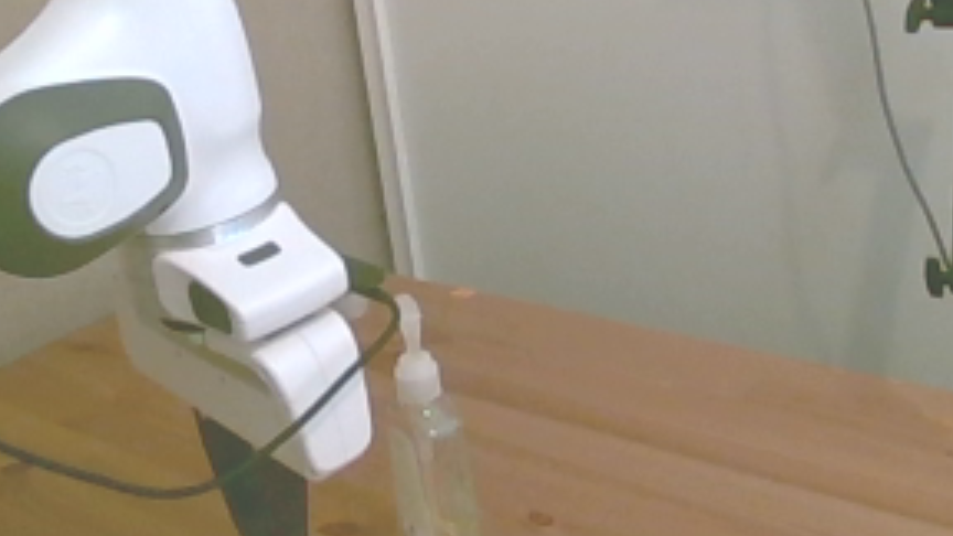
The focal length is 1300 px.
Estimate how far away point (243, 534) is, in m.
0.748
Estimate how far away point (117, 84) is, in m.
0.582
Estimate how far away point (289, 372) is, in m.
0.613
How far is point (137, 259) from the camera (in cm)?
64.7
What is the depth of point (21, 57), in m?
0.578
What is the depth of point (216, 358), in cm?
67.9
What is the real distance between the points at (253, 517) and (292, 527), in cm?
5.1
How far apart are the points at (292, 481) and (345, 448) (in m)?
0.080
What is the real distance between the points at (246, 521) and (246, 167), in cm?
23.2
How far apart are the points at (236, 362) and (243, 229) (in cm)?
7.2
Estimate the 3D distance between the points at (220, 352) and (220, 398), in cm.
3.0
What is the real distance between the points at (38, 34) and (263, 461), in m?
0.257
